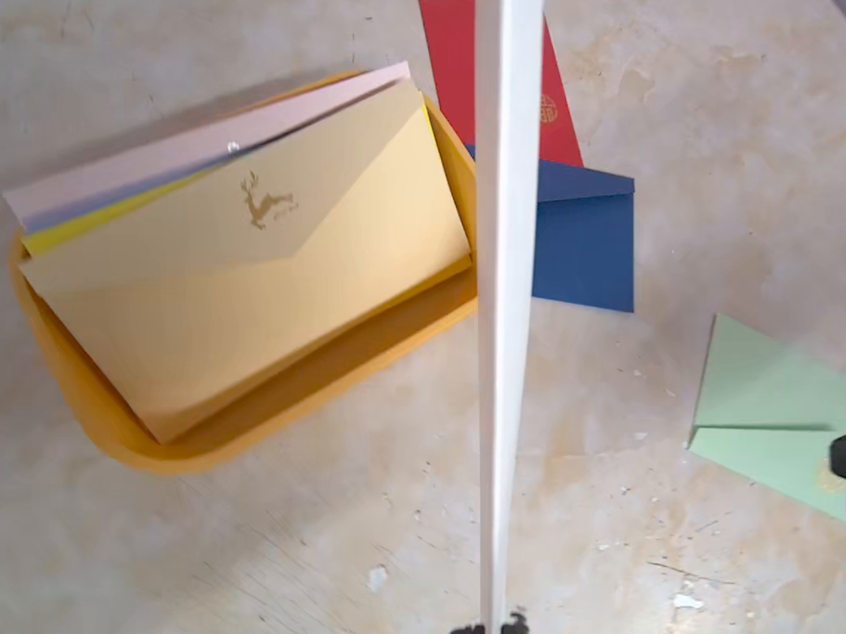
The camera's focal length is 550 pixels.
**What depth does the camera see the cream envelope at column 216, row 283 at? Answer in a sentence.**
It's roughly 0.287 m from the lens.

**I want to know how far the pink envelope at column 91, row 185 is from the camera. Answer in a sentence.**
The depth is 0.272 m.

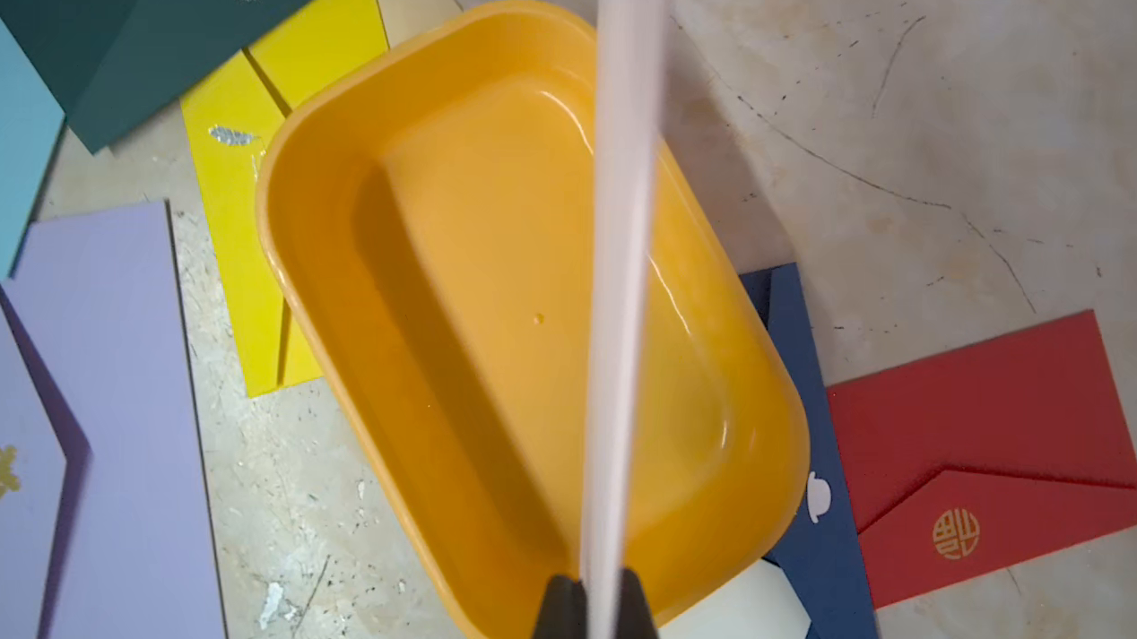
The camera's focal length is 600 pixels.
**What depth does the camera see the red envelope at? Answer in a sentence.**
It's roughly 0.325 m from the lens.

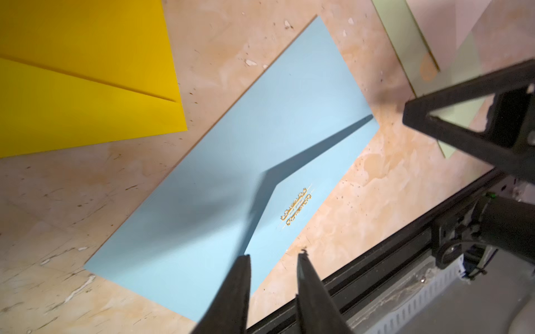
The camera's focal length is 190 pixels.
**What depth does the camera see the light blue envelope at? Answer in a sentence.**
It's roughly 0.149 m from the lens.

